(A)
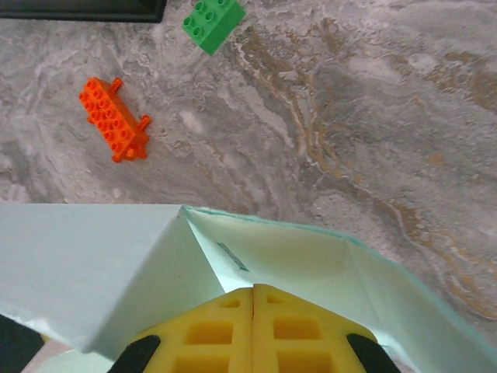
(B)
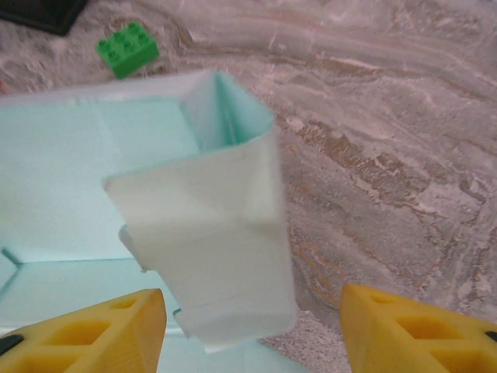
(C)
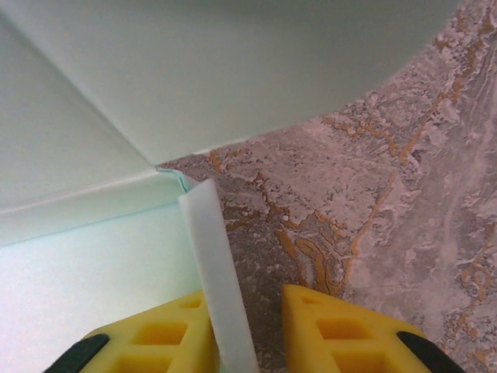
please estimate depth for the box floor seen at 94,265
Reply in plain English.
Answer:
It's 9.7 centimetres away.
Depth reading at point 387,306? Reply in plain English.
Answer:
9.6 centimetres from the camera.
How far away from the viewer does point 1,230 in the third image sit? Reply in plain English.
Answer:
Estimated at 9.7 centimetres.
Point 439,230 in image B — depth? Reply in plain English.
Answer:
Approximately 25.3 centimetres.
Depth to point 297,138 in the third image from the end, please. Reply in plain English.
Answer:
Roughly 23.4 centimetres.
